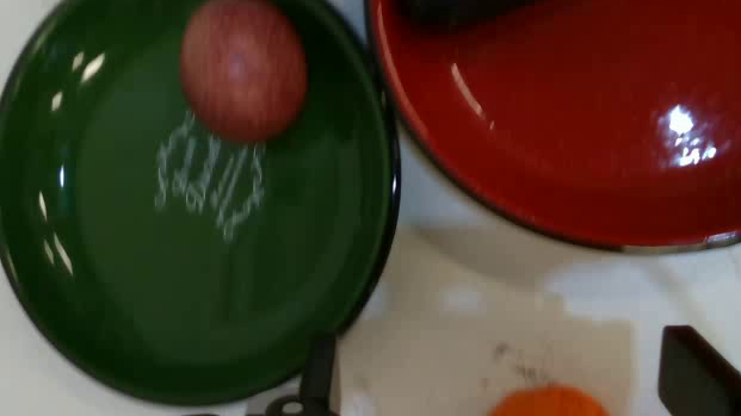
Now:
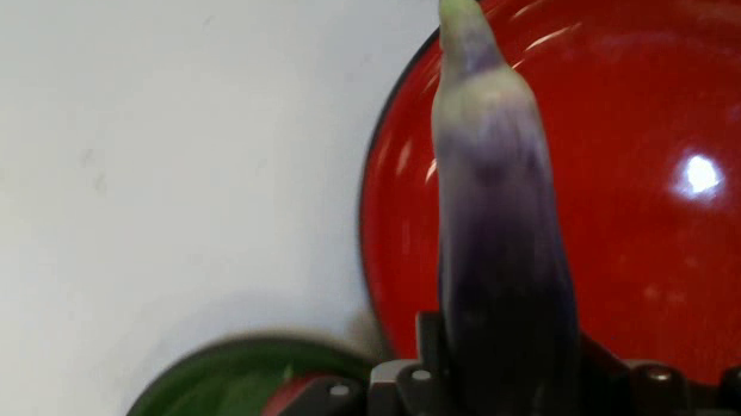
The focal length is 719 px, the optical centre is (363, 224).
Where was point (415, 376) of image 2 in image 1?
on the gripper
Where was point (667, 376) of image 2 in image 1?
on the gripper
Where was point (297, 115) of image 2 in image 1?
out of view
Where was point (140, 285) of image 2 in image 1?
out of view
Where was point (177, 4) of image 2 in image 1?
out of view
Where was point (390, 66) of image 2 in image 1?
out of view
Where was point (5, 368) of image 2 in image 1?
out of view
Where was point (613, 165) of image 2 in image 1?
out of view
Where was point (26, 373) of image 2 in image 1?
out of view
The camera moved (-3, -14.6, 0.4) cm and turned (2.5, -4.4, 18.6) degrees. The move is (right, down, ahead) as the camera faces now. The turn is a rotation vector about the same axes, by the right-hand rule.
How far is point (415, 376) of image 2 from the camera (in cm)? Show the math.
Same point in image 1: it moves with the camera, so can't triangulate
Depth ≈ 13.7 cm
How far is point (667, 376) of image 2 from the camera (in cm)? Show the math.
Same point in image 1: it moves with the camera, so can't triangulate
Depth ≈ 13.1 cm
